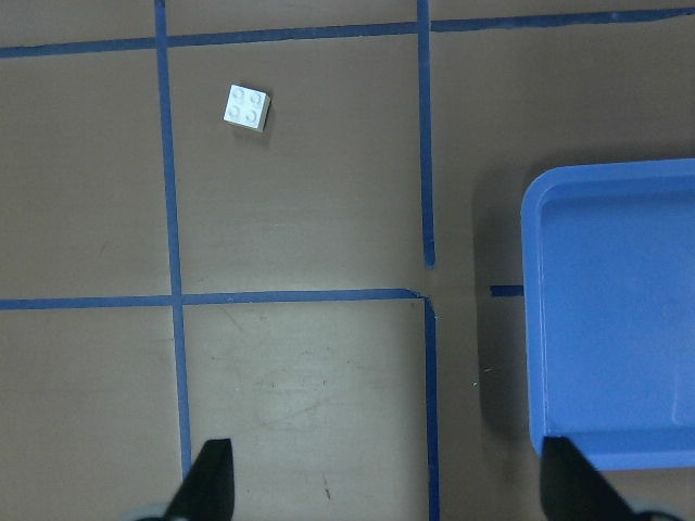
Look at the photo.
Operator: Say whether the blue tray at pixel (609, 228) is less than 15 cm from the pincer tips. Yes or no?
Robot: No.
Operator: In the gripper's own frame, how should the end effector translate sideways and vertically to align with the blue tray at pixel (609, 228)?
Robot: 21.8 cm right / 5.5 cm up.
